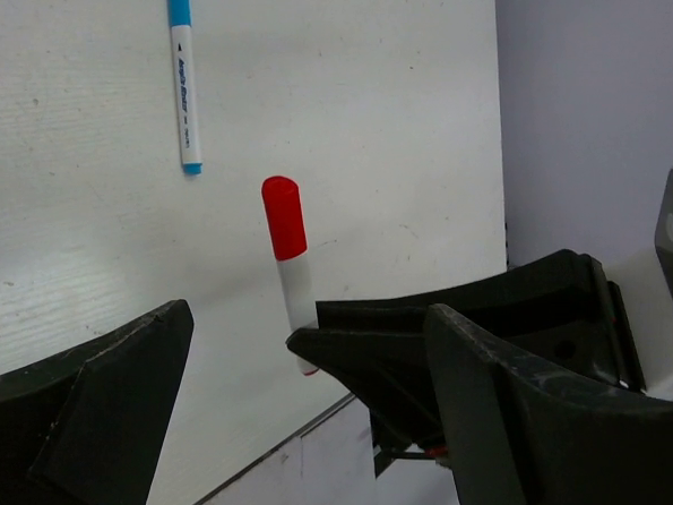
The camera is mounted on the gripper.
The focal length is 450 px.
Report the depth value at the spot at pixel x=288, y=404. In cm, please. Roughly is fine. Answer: I'd say 39 cm.
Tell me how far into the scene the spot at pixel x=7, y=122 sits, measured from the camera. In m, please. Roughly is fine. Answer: That's 0.23 m.
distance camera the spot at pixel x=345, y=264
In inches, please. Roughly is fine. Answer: 17 in.
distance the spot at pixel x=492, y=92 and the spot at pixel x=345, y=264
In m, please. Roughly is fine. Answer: Just about 0.34 m.
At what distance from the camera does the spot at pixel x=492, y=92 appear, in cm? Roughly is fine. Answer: Roughly 59 cm from the viewpoint.
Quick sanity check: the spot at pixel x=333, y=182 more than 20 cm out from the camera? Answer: Yes.
